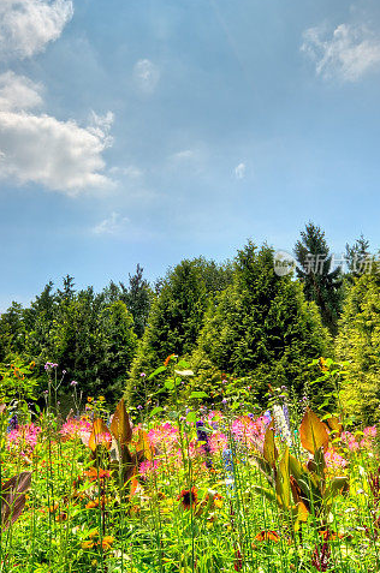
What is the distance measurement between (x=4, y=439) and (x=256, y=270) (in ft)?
22.2

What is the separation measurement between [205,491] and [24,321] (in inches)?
710

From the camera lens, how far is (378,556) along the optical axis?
295cm

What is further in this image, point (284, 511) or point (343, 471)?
point (343, 471)

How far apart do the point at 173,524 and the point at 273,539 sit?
58cm

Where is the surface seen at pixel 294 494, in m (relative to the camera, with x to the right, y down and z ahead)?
(0.68, 1.40, 3.18)

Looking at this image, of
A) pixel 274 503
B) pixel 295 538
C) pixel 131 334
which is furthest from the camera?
pixel 131 334

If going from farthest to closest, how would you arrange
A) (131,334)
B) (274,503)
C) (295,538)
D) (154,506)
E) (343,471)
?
(131,334), (343,471), (274,503), (295,538), (154,506)

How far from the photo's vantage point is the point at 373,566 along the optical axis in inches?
120

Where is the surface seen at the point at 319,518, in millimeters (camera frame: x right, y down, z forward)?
(785, 1437, 2948)

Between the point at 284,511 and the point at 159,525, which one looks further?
the point at 284,511

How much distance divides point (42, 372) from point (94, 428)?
9.92m

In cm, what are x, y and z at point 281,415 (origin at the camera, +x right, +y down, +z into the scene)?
(86, 122, 445)

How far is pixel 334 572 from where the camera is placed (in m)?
2.63

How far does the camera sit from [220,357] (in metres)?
9.04

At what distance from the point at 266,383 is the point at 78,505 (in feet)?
18.9

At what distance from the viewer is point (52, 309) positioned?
19.5 meters

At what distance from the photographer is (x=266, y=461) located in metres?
3.22

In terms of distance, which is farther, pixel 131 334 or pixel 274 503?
pixel 131 334

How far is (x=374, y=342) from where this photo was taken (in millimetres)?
9458

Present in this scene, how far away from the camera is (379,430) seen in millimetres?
6779

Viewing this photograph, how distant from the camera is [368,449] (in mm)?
5181

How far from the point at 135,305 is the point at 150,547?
3373 centimetres
